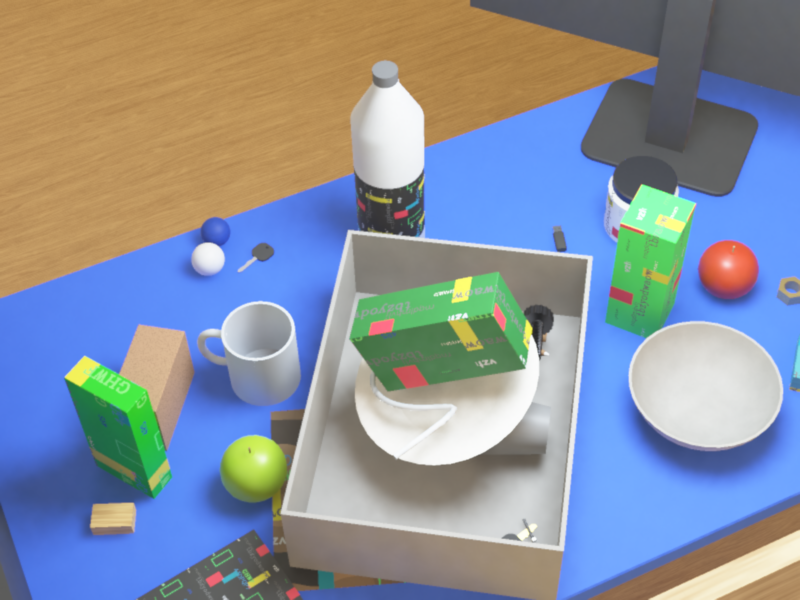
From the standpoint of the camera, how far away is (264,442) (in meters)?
1.609

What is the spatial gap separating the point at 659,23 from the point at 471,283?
523 mm

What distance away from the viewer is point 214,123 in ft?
10.405

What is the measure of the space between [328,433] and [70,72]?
73.58 inches

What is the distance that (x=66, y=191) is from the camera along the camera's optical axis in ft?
10.019

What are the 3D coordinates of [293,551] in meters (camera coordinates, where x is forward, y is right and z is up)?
(1.555, -0.118, -0.278)

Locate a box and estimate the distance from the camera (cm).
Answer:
(442, 332), 152.7 cm

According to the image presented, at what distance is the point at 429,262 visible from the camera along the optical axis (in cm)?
174.8

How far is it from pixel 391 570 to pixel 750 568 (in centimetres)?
60.8

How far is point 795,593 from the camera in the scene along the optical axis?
107.2 centimetres

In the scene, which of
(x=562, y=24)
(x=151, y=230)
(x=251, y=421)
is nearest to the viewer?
(x=251, y=421)

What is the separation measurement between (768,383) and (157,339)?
0.730 meters

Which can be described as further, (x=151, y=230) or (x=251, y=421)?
(x=151, y=230)

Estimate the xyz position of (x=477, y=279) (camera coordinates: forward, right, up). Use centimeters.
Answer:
(153.3, 8.5, 2.2)

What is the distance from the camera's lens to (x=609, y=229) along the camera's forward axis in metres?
1.858

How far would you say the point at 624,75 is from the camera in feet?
10.622

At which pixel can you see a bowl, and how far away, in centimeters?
(705, 385), 171.9 centimeters

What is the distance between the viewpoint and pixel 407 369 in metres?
1.587

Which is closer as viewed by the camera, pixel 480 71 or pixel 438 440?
pixel 438 440
